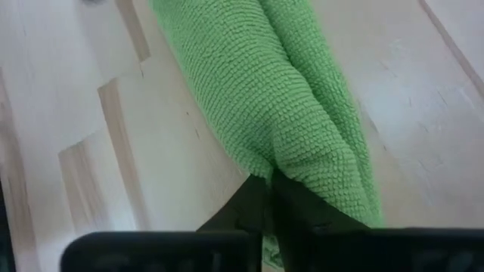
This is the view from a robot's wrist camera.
Query: sideways offset the green cloth at column 261, row 70 vs gripper
Result: left: 0.3 cm
Query: Give the vertical distance between the gripper's pointing direction and the green cloth at column 261, row 70 in the hand-mounted camera view.
Result: up: 4.6 cm
